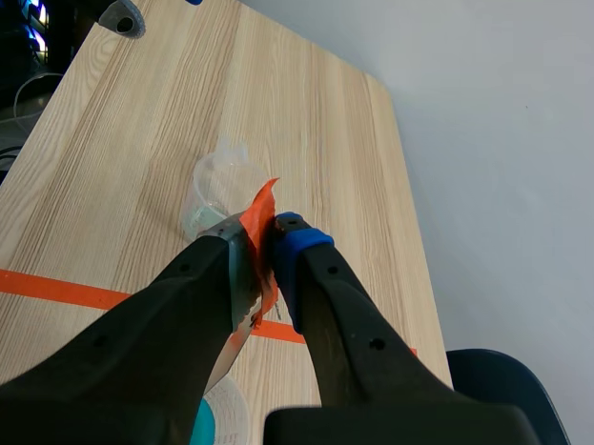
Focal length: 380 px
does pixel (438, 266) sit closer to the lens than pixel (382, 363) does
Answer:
no
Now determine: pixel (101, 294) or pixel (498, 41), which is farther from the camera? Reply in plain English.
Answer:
Pixel (498, 41) is the farther one.
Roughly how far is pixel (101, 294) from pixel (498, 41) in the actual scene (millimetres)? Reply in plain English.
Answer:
Somewhere around 838mm.
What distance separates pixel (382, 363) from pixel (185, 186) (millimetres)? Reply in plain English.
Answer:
Approximately 449mm.
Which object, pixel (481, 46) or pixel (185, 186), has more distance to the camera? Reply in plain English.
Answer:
Pixel (481, 46) is the farther one.
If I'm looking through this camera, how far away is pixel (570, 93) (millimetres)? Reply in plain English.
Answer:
The camera is 723mm from pixel (570, 93).
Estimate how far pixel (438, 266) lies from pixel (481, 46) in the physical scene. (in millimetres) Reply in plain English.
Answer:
Close to 610mm.
